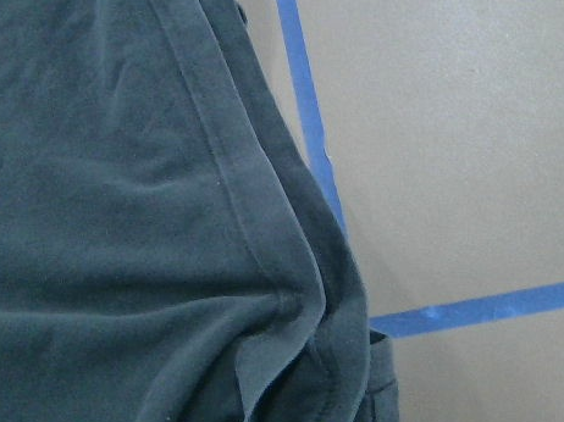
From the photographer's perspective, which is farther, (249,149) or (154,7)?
(154,7)

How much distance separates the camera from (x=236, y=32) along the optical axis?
28.3 centimetres

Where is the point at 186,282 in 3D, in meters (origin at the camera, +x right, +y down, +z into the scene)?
(-0.040, 0.030, 0.237)

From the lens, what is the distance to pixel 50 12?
0.312 metres

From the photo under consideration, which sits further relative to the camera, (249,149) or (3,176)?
(3,176)

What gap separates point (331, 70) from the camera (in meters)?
0.274

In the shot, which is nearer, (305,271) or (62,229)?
(305,271)

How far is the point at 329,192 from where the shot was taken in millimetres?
255

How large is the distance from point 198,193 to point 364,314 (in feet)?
0.298

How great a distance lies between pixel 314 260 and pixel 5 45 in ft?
0.716

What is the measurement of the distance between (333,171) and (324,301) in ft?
0.215

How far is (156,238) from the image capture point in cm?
24.7

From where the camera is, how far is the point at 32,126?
28.9 cm

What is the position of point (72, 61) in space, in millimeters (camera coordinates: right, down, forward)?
(-112, -80, 299)

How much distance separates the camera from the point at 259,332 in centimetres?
22.5

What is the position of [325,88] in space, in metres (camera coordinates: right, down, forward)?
(0.021, -0.060, 0.272)

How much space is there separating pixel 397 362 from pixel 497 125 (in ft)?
0.371

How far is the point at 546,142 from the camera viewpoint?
0.243 metres

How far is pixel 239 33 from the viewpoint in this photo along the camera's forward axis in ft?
0.927

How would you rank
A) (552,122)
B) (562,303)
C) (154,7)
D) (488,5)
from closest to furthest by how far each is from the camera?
1. (562,303)
2. (552,122)
3. (488,5)
4. (154,7)

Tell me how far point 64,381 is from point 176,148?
113mm

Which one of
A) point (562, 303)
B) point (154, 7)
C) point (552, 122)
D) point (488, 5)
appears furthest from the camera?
point (154, 7)

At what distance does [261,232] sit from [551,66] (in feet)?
0.498
